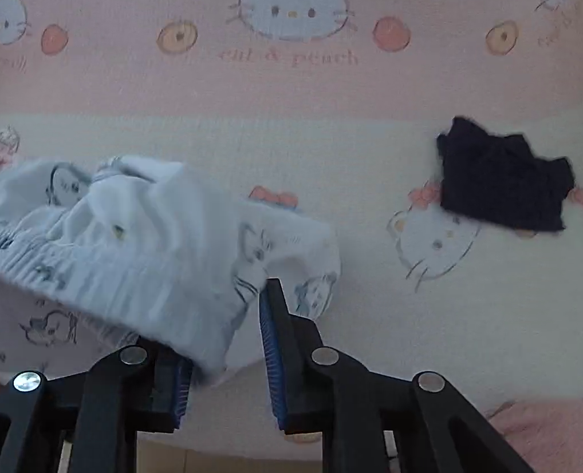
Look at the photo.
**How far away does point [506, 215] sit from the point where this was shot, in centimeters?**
36.9 centimeters

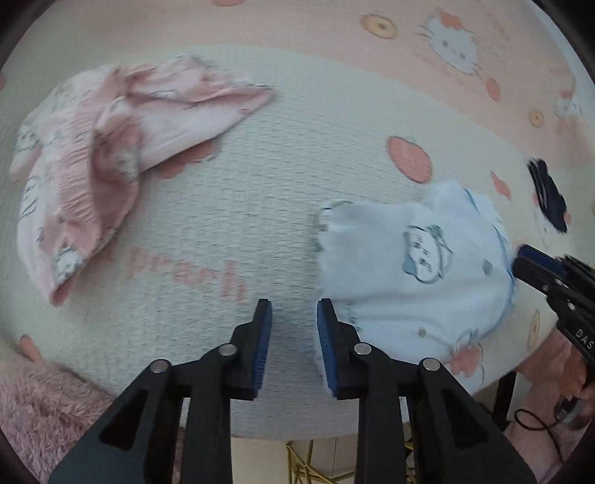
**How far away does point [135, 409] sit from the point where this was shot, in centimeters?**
4.8 centimeters

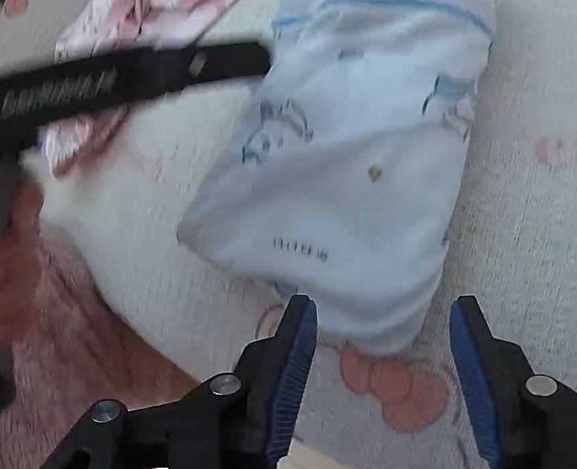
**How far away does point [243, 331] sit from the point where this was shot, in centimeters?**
20.2 centimeters

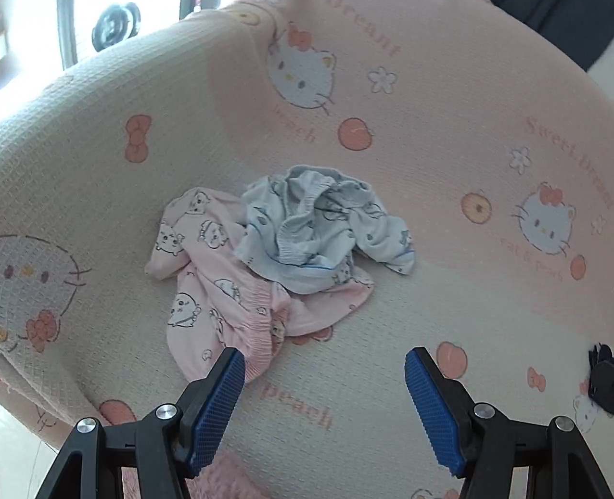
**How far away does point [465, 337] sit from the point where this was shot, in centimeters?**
36.6 centimeters

